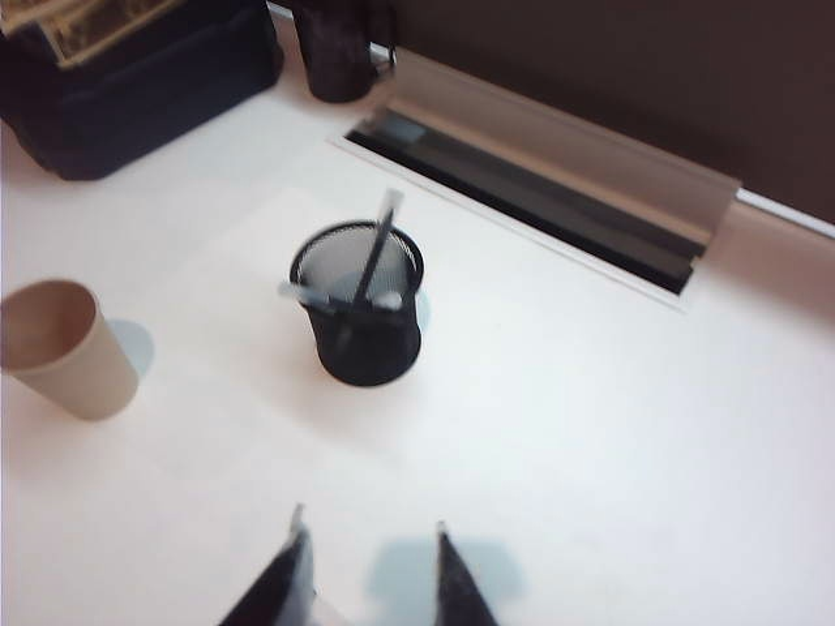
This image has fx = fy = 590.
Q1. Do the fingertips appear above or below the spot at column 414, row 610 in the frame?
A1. above

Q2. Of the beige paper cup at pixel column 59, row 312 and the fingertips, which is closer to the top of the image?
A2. the beige paper cup at pixel column 59, row 312

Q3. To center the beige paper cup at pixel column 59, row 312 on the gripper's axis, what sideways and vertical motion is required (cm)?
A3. 25.6 centimetres to the left, then 13.9 centimetres down

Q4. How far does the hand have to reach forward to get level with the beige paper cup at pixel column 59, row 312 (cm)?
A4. 29.1 centimetres

